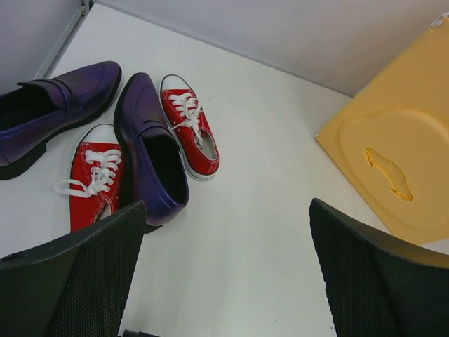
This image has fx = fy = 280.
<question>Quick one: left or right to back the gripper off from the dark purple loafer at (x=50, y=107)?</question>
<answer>right</answer>
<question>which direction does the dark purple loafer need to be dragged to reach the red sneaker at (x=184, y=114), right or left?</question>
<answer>right</answer>
